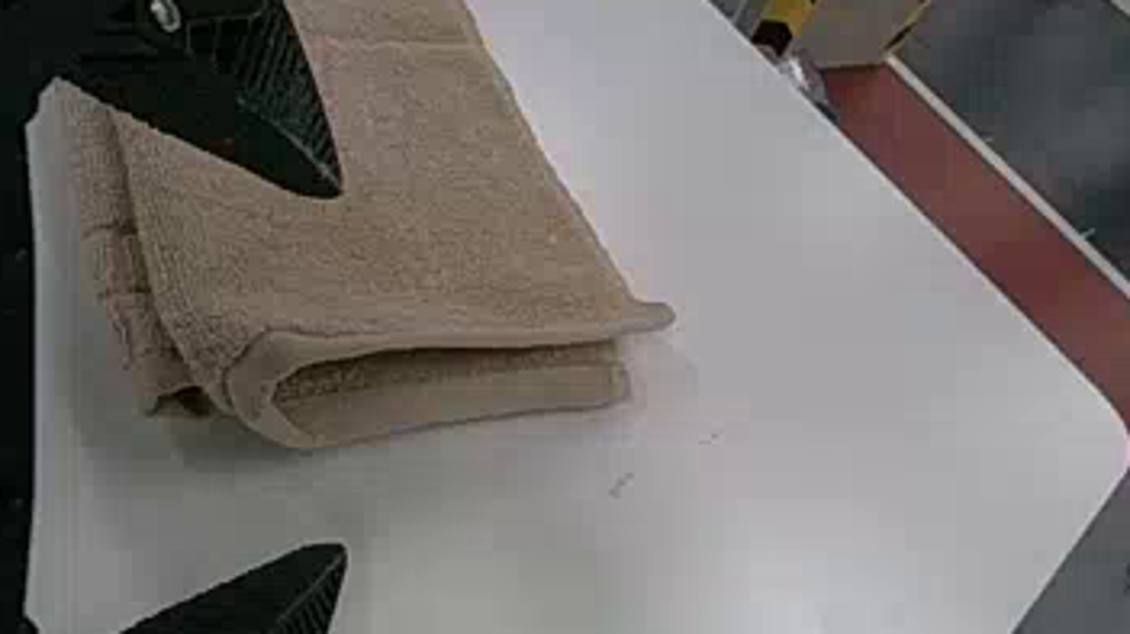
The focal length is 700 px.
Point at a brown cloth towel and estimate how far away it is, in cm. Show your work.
Location: (400, 307)
Opposite edges: (84, 253), (555, 178)
Size in pixels = sqrt((555 - 84)^2 + (253 - 178)^2) = 477 px
True size ≈ 18.9 cm
Distance = focal length * true size / size in pixels = 700 * 18.9 / 477 = 27.7 cm
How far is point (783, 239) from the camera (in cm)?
39.2
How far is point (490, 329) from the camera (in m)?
0.25
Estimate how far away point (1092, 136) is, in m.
3.27
